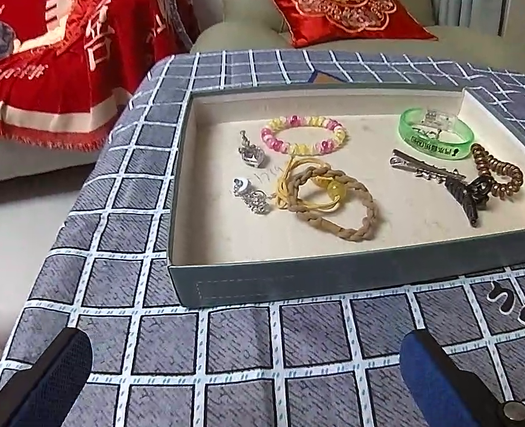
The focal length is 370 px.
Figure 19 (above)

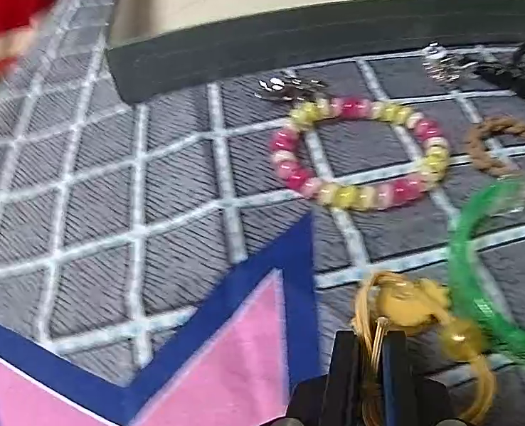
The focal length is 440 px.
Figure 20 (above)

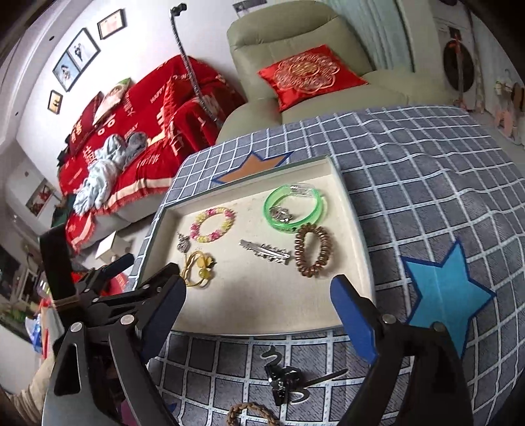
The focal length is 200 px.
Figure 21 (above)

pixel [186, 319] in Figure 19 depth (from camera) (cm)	19
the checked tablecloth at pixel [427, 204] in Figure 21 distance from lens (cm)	18
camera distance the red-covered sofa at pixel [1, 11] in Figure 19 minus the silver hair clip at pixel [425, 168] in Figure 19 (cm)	83
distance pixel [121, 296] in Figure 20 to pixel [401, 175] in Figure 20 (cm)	12
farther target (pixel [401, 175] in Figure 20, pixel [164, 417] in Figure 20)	pixel [401, 175] in Figure 20
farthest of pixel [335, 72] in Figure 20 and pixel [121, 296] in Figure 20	pixel [335, 72] in Figure 20
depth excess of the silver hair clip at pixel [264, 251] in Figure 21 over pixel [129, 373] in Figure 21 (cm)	19
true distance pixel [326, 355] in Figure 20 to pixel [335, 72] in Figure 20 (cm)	15
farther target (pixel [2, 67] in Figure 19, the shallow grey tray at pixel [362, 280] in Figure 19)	pixel [2, 67] in Figure 19
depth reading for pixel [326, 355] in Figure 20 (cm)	13
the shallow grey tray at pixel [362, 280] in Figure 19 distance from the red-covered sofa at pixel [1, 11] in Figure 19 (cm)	171
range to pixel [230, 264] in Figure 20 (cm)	15
